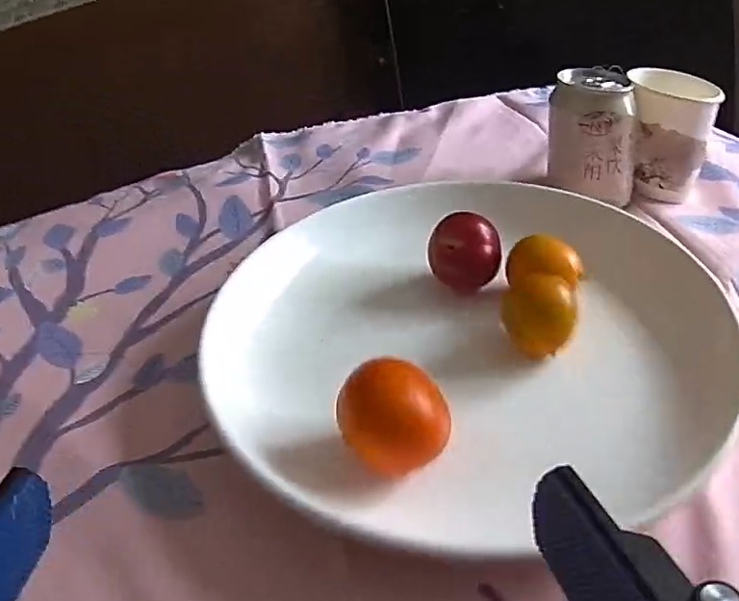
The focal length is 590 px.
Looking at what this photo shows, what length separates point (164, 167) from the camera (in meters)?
1.004

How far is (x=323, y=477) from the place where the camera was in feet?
0.731

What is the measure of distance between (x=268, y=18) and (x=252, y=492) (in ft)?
3.074

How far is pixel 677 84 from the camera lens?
38.3 cm

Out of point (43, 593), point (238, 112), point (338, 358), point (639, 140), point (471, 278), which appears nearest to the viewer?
point (43, 593)

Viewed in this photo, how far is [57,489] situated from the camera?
230mm

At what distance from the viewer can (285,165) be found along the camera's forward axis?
48.1cm

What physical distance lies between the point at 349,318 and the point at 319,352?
0.029 m

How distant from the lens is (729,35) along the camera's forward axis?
1.188 metres

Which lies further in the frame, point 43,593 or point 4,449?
point 4,449

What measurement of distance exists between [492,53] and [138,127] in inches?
26.29

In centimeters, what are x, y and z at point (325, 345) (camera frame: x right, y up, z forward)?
(-2.2, -2.2, 29.3)

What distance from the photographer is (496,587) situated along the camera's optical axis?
0.621 feet

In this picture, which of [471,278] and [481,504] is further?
[471,278]

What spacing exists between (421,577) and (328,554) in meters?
0.036

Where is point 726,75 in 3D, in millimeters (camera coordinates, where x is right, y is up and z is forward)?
(929, 565, 1238)

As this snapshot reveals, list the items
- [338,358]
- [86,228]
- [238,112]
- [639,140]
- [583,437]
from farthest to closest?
1. [238,112]
2. [86,228]
3. [639,140]
4. [338,358]
5. [583,437]

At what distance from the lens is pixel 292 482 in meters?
0.212

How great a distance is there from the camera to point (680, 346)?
262 millimetres

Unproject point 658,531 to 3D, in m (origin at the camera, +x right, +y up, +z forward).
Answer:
(0.116, -0.088, 0.200)

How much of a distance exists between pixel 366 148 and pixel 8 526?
44.5cm

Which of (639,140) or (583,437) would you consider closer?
(583,437)

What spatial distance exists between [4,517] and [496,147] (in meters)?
0.467
